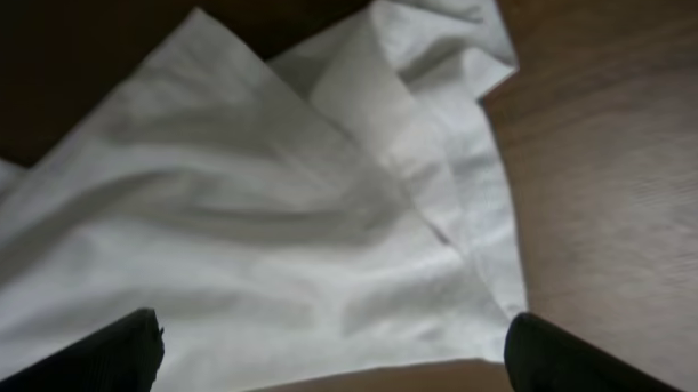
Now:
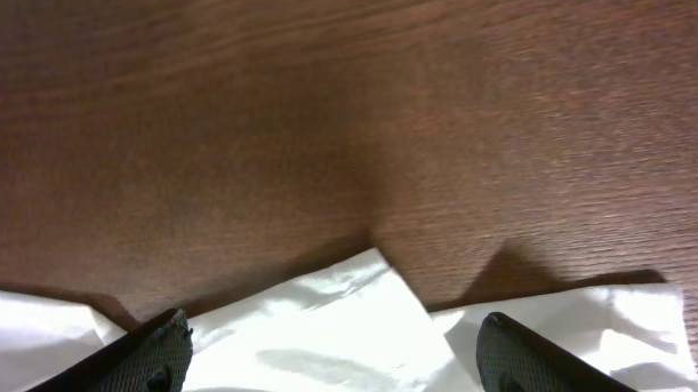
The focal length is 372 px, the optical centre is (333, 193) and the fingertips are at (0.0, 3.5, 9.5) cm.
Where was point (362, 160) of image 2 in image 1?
out of view
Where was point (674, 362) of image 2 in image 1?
[481, 32]
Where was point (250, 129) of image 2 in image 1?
out of view
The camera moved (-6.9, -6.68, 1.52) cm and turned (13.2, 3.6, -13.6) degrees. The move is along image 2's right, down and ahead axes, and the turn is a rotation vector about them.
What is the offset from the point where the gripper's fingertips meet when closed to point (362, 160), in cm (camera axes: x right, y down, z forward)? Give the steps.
Match in image 1: out of view, so can't triangulate
Estimated depth ≈ 14.7 cm
Right of the camera = (x - centre x) × depth / focal length = (362 - 333) × 14.7 / 372 = 1.1 cm
Down from the camera = (y - centre y) × depth / focal length = (160 - 193) × 14.7 / 372 = -1.3 cm
Offset = (right, down, depth) - fingertips = (1.1, -1.3, 14.7) - (0.0, 3.5, 9.5) = (1.1, -4.8, 5.2) cm
Between the fingers? no
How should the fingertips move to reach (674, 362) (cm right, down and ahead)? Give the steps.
Match in image 1: (481, 32)
Lens distortion: small
Corrected for the turn = (481, 32) rotated by (-13.2, -3.6, 13.6) degrees = (468, 160)
Parallax in x = 468 - 674 = -206 px
Pixels from centre = 468 - 333 = 135 px
Depth = (focal length × move right - pixels from centre × move ahead) / parallax = (372 × (-6.9) - 135 × 1.52) / (-206) = (-2566.8 - 205.2) / (-206) = -2772 / (-206) = 13.5 cm
Right of the camera = (x - centre x) × depth / focal length = (674 - 333) × 13.5 / 372 = 12.4 cm
Down from the camera = (y - centre y) × depth / focal length = (362 - 193) × 13.5 / 372 = 6.1 cm
Offset = (right, down, depth) - fingertips = (12.4, 6.1, 13.5) - (0.0, 3.5, 9.5) = (12.4, 2.6, 4.0) cm
Between the fingers? no
